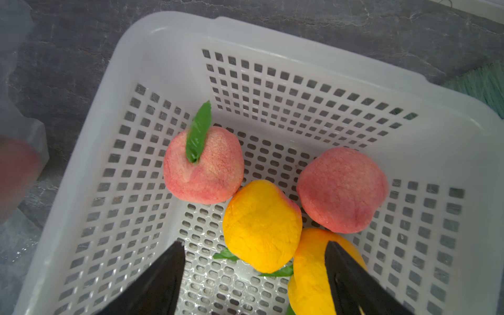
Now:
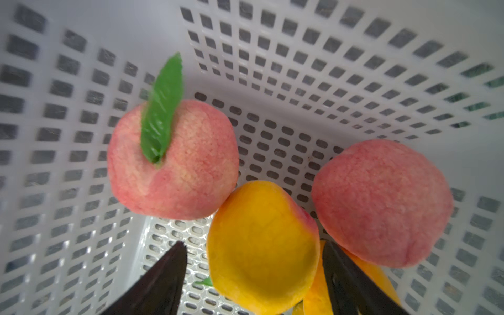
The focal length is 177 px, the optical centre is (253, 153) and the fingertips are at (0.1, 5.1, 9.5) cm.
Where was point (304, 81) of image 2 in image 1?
[284, 112]
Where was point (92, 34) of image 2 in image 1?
[161, 91]
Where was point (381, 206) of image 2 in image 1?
[334, 186]
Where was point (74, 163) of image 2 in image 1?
[143, 166]
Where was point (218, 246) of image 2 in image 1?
[231, 217]
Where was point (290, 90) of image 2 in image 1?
[277, 119]
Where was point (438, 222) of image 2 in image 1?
[371, 194]
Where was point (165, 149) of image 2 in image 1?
[200, 154]
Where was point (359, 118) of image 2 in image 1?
[325, 134]
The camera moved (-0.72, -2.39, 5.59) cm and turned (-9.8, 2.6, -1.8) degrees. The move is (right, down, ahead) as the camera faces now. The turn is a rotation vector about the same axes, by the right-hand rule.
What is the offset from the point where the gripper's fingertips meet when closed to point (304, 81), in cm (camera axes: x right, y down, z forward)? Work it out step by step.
Same point in image 1: (284, 112)
Lens distortion: small
Without the rotation = (284, 112) rotated by (9.8, -2.6, 1.8) degrees = (279, 80)
Shift in x = 279 - 304 = -25 px
Pixels from centre = 279 - 253 = 26 px
Depth = (focal length · move right - pixels from centre · move ahead) / shift = (177 · (-0.72) - 26 · 5.59) / (-25) = (-127.44 - 145.34) / (-25) = -272.78 / (-25) = 10.9 cm
Right of the camera ≈ 3.2 cm
Down from the camera ≈ -4.1 cm
Offset = (right, down, depth) - fingertips = (3.2, -4.1, 10.9) - (0.1, 5.1, 9.5) = (3.1, -9.2, 1.4) cm
If I closed now, would that point be between the fingertips? no
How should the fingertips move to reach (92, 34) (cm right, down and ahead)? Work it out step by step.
Same point in image 1: (161, 91)
Lens distortion: small
Without the rotation = (161, 91) rotated by (9.8, -2.6, 1.8) degrees = (145, 49)
Shift in x = 145 - 92 = 53 px
Pixels from centre = 145 - 253 = -108 px
Depth = (focal length · move right - pixels from centre · move ahead) / shift = (177 · (-0.72) - (-108) · 5.59) / 53 = (-127.44 - (-603.72)) / 53 = 476.28 / 53 = 9.0 cm
Right of the camera ≈ -8.3 cm
Down from the camera ≈ -5.7 cm
Offset = (right, down, depth) - fingertips = (-8.3, -5.7, 9.0) - (0.1, 5.1, 9.5) = (-8.4, -10.8, -0.5) cm
If I closed now, would that point be between the fingertips? no
